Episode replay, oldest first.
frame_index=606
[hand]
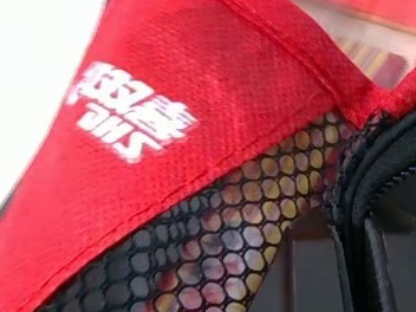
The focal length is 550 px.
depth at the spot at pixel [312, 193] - 100mm
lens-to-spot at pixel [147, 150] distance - 105mm
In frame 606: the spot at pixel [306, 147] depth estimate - 103mm
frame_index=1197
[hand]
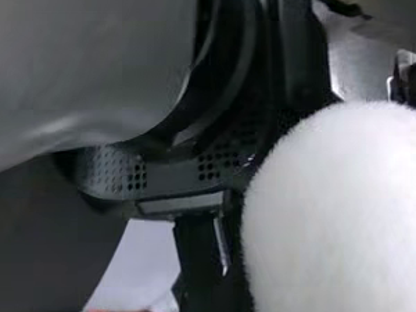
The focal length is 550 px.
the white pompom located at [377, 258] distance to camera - 58mm
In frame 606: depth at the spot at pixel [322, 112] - 105mm
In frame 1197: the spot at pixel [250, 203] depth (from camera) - 72mm
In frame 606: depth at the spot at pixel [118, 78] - 113mm
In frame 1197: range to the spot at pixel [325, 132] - 66mm
